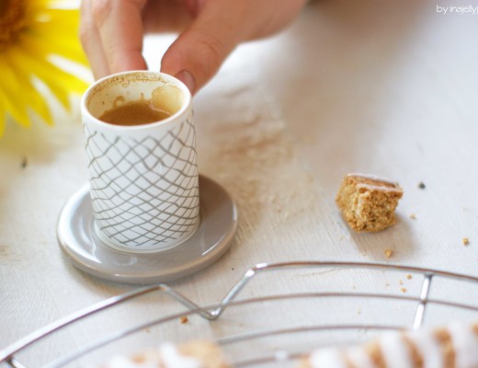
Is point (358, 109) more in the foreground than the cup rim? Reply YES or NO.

NO.

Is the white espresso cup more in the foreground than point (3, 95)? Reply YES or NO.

YES.

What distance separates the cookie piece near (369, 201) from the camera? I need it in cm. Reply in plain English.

Looks like 49.8cm.

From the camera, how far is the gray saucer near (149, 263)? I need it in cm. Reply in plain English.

Maybe 48.1cm.

